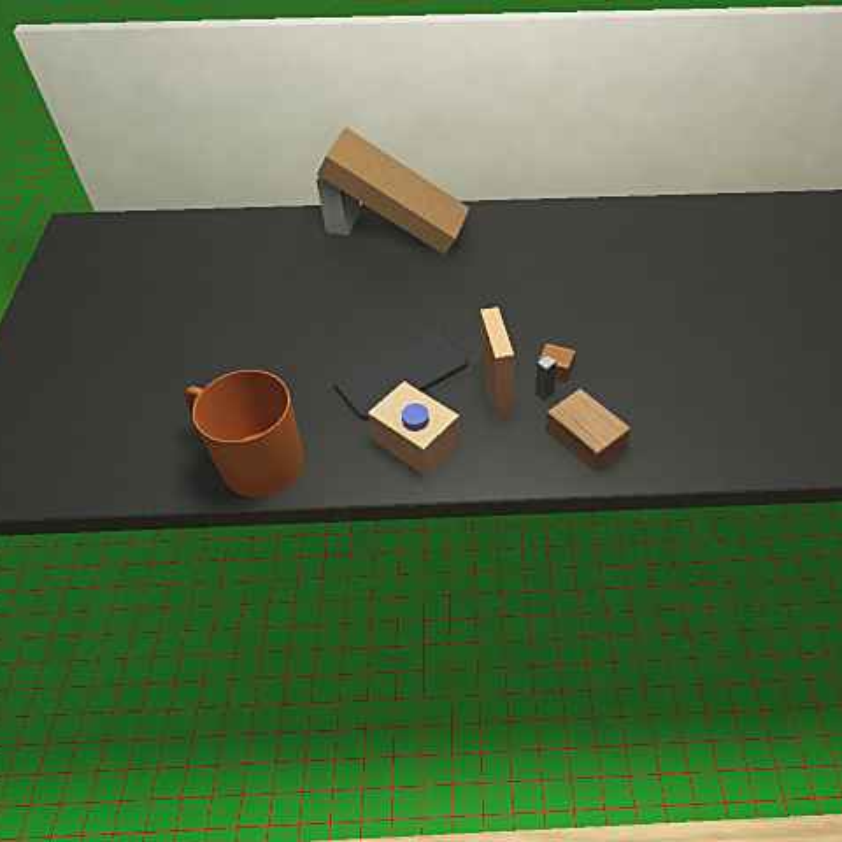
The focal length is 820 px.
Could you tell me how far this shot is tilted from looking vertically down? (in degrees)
40
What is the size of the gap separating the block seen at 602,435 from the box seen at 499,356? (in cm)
4
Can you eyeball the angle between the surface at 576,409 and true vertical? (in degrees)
90
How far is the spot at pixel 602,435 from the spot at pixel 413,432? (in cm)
20
